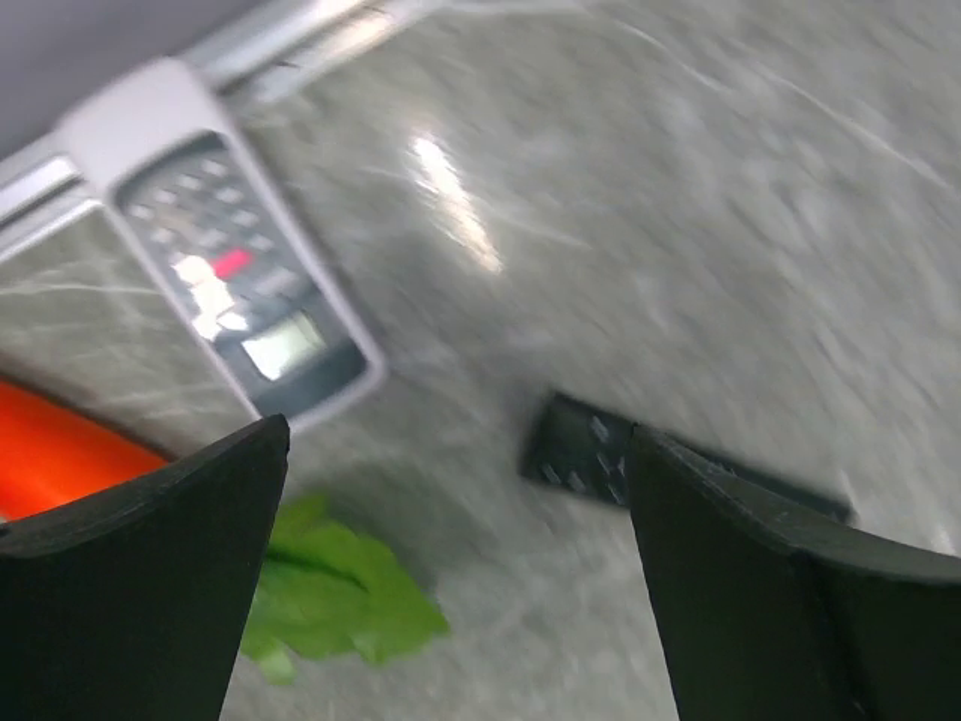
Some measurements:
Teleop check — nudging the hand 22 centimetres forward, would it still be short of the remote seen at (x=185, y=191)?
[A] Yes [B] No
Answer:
B
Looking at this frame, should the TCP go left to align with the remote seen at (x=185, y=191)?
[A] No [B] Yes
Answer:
B
